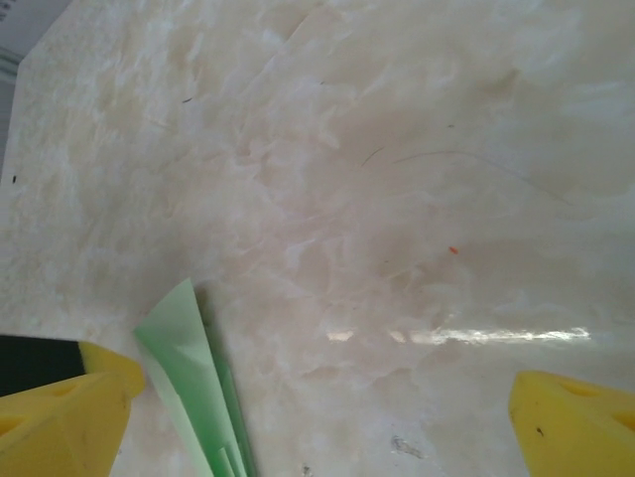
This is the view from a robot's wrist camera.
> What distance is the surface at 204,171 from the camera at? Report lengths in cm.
It's roughly 27.5 centimetres from the lens.
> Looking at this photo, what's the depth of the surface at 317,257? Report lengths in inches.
The camera is 8.0 inches from the surface at 317,257.
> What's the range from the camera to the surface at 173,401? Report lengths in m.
I'd say 0.253 metres.
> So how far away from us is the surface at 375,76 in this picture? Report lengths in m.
Its depth is about 0.201 metres.
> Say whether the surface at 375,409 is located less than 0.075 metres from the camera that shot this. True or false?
false
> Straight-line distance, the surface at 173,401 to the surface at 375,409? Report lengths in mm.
Roughly 148 millimetres in a straight line.
